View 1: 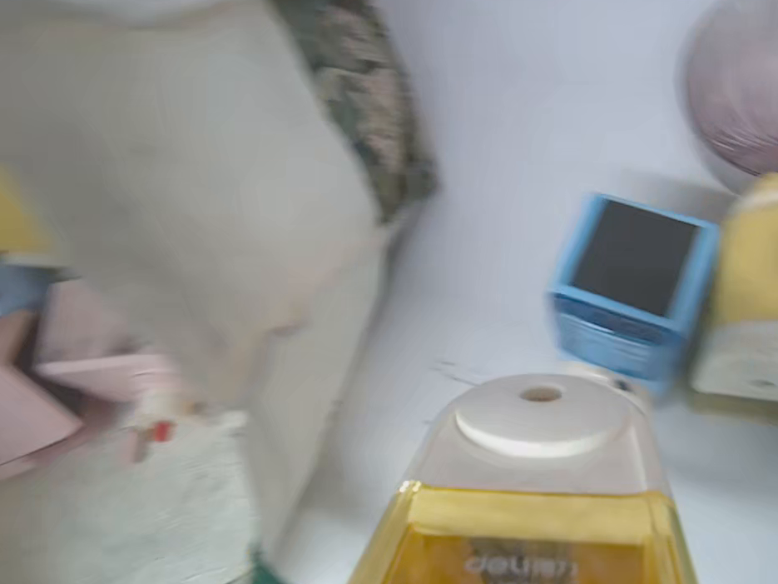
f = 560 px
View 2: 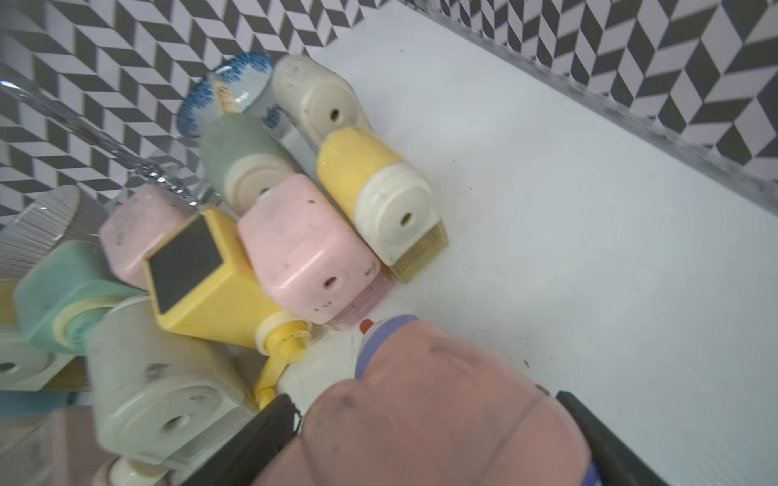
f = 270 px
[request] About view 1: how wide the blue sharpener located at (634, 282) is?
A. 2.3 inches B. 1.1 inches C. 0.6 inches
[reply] A
